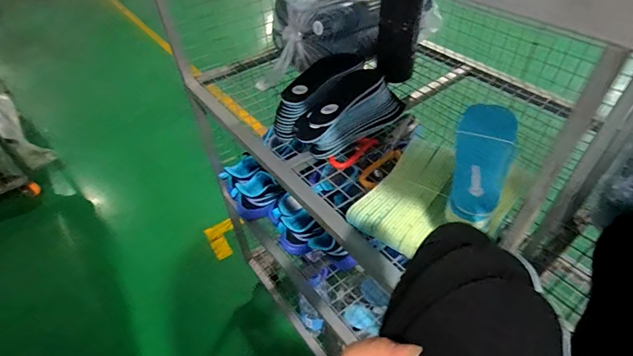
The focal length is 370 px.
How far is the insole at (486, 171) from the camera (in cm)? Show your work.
Edge pixels: (488, 104), (474, 225)
Actual size ≈ 14.3 cm
Apparent size = √((488 - 474)² + (225 - 104)²) = 122 px
Depth = focal length × actual size / apparent size = 370 × 14.3 / 122 = 43.4 cm
